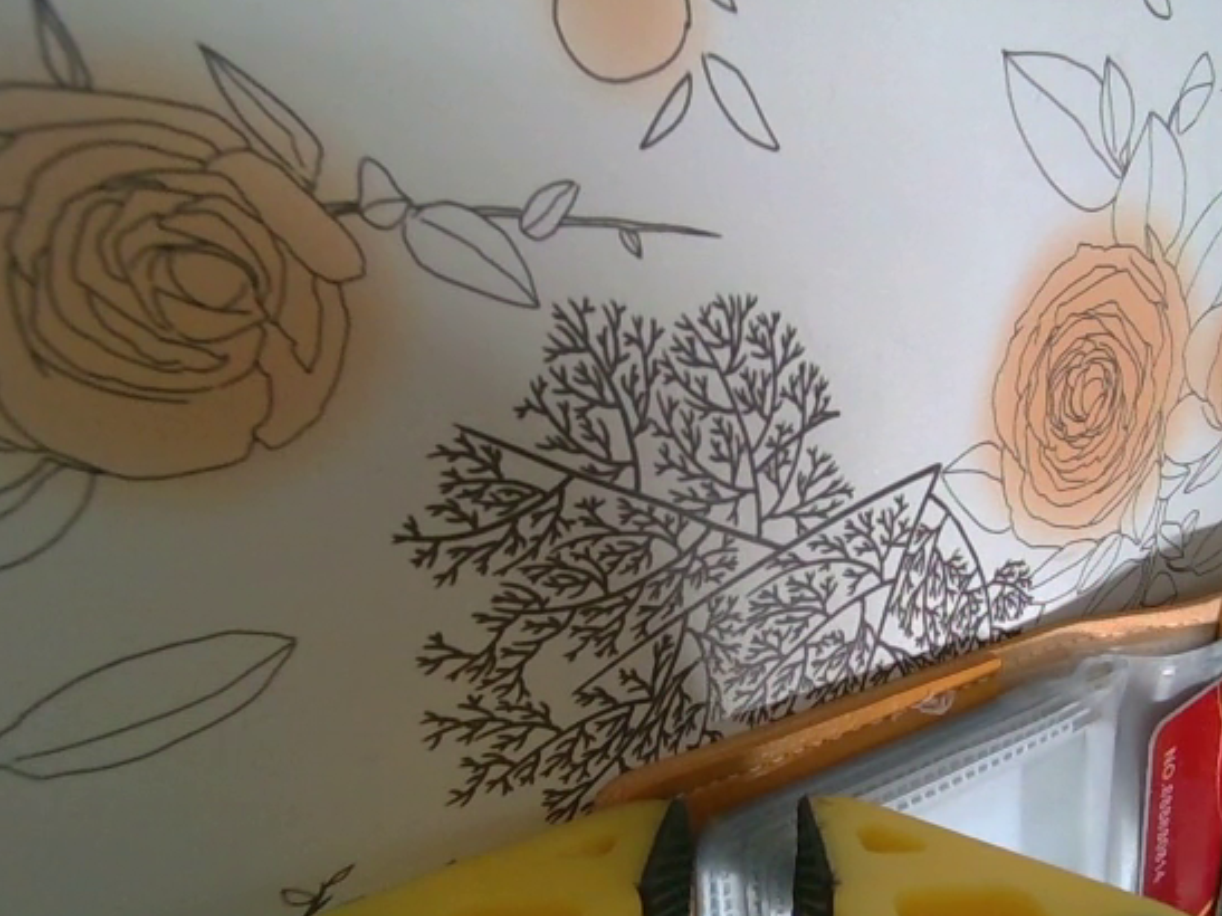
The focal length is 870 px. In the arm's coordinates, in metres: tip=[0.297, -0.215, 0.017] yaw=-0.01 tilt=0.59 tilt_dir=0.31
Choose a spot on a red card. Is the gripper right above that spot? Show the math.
Red card: at (1198, 745)
Spot straight below the gripper: (734, 835)
Gap right in the picture ~ 0.077 m
Gap up in the picture ~ -0.010 m (measured parallel to the ground, though from here the point appears above the landing spot)
Picture right, in the arm's axes = (cos(yaw), sin(yaw)) = (cos(-0.01), sin(-0.01)) = (1.000, -0.010)
Picture up, in the arm's axes = (-sin(yaw), cos(yaw)) = (0.010, 1.000)
Move = gap right * picture right + gap up * picture up = 0.077 * (1.000, -0.010) + (-0.010) * (0.010, 1.000) = (0.077, -0.011) m
Goal = tip + move = (0.297, -0.215) + (0.077, -0.011) = (0.374, -0.226) m
Distance to move = sqrt(0.077**2 + (-0.011)**2) = 0.078 m
Lined up (within 0.02 m)? 0.078 >= 0.02, so no
